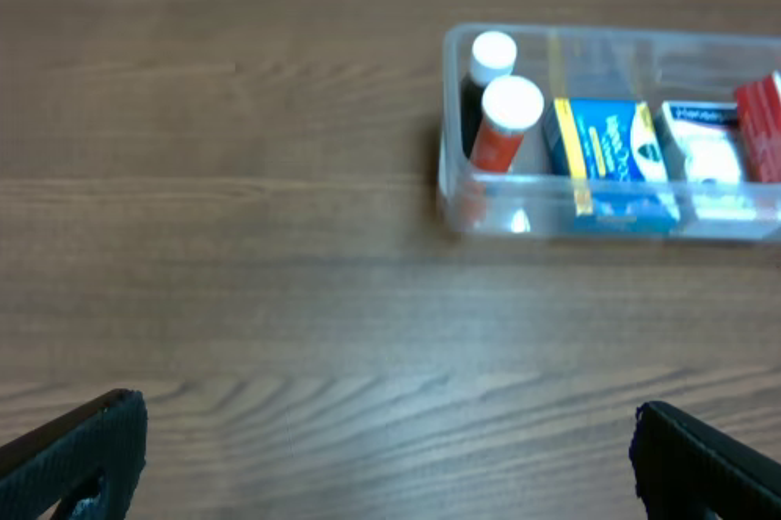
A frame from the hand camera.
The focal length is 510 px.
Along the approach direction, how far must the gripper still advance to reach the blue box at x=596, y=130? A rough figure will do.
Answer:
Still 0.34 meters.
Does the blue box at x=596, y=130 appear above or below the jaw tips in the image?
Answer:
The blue box at x=596, y=130 appears above the jaw tips in the image.
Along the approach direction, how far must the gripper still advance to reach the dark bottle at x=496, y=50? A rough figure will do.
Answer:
Still 0.28 meters.
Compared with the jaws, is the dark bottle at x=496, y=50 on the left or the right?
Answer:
For the dark bottle at x=496, y=50, it's right.
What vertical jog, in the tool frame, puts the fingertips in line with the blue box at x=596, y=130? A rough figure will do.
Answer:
In the gripper's frame, the vertical correction needed to align with the blue box at x=596, y=130 is 0.03 meters down.
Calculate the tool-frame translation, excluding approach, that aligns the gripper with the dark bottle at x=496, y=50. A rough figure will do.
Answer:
The gripper should go 0.07 meters right and 0.04 meters up.
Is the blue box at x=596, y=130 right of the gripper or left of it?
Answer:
Right for the blue box at x=596, y=130.
